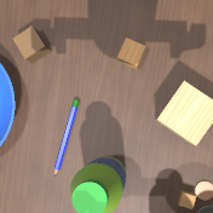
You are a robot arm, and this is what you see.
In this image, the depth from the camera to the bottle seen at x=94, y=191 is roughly 274 mm.
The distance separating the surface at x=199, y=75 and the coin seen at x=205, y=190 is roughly 135 mm.
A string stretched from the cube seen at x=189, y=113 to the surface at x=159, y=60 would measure 85 mm.
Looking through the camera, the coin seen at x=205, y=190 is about 382 mm away.
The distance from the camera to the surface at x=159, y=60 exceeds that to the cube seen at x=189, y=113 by 55 mm.
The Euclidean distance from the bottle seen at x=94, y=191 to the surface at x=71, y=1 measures 246 mm.
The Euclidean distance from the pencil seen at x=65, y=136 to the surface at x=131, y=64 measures 115 mm.
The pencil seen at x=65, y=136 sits 398 mm from the camera.
